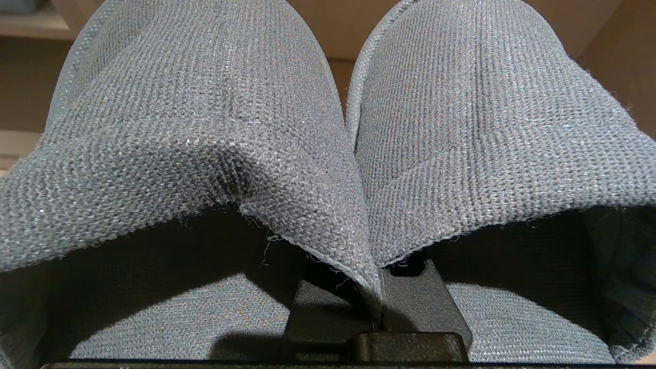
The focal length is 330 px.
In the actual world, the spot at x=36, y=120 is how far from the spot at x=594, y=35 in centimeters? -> approx. 157.8 centimetres
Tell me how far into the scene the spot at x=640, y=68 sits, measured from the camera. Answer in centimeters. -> approx. 84.2 centimetres
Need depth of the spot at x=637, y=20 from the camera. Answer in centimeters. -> approx. 85.9 centimetres
